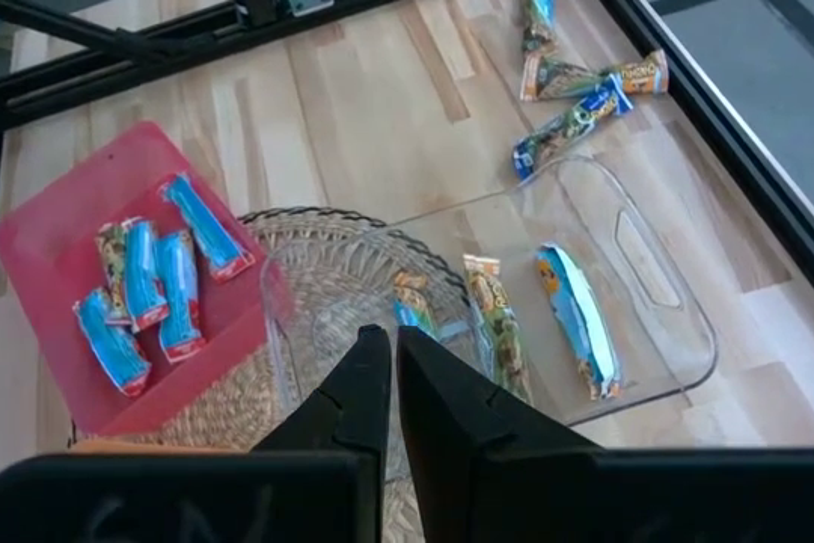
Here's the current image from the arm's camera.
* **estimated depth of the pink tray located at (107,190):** 20 in.
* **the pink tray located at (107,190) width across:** 7 in.
